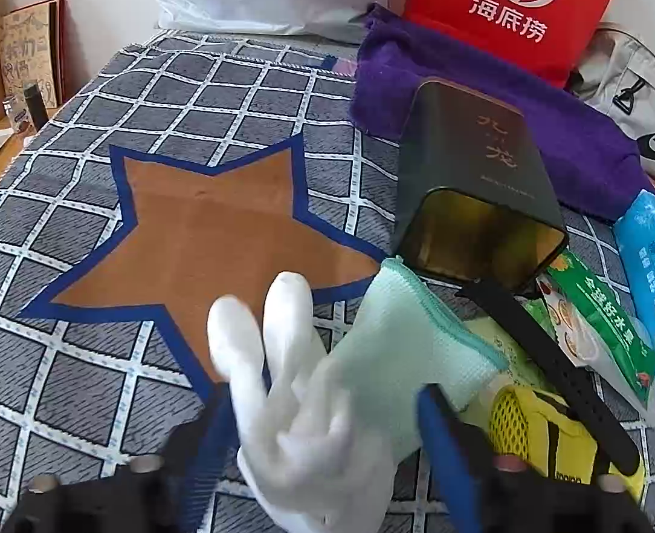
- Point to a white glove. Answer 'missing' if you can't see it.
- (310, 438)
